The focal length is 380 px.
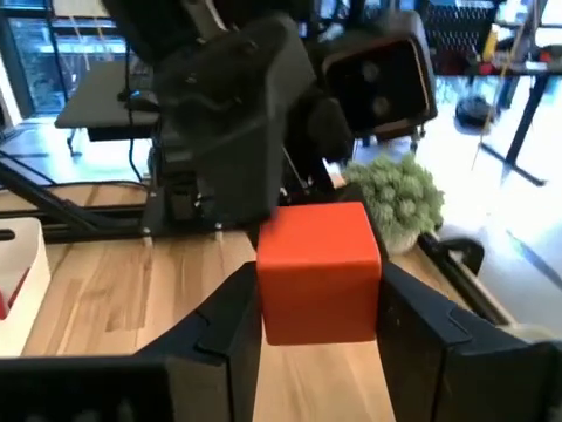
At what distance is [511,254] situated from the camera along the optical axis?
2008 millimetres

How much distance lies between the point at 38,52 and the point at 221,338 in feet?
12.492

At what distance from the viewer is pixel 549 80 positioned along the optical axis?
8.646 feet

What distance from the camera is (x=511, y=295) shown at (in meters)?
1.734

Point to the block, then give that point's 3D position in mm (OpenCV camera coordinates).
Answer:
(317, 276), at (9, 16, 94)

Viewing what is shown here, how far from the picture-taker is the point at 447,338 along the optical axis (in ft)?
0.208

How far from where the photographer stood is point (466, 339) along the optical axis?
0.207 ft

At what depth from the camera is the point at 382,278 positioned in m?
0.093

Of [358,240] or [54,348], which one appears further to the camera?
[54,348]

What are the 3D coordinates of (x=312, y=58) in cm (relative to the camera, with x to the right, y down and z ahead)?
(1.3, -6.3, 15.7)

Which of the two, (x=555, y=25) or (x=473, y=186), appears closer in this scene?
(x=473, y=186)

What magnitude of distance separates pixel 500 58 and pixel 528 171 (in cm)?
104.5

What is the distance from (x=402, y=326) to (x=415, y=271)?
502 millimetres

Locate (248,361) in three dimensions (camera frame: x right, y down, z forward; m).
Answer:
(-0.007, 0.033, 0.083)

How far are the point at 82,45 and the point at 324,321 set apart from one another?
336.9cm

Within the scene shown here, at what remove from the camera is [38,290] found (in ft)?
1.460

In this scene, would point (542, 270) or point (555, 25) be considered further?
point (555, 25)

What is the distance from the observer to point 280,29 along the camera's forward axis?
13.5 cm
